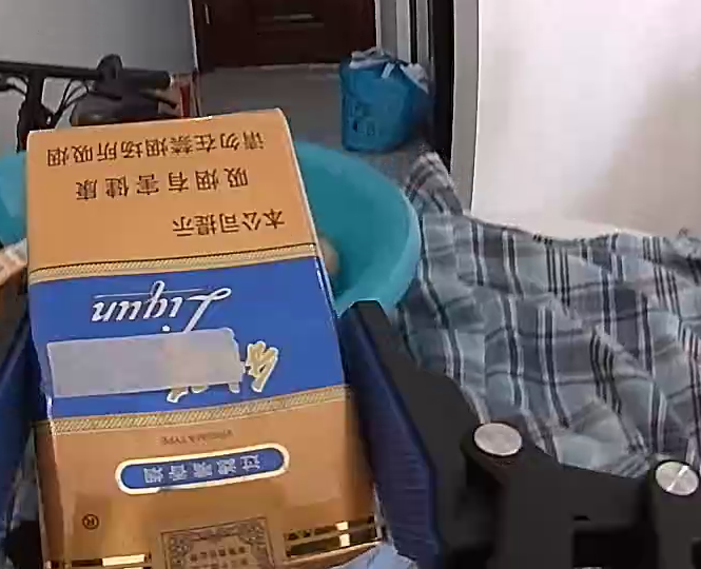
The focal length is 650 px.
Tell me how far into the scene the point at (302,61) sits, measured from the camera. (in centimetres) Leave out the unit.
412.8
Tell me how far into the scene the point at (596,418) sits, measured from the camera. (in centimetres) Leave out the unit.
33.6
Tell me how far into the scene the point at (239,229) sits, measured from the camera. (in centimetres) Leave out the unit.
11.3
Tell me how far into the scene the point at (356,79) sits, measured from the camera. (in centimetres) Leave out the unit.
270.3
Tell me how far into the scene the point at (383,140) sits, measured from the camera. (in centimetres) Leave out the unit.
277.2
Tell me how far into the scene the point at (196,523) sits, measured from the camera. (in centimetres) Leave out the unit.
9.5
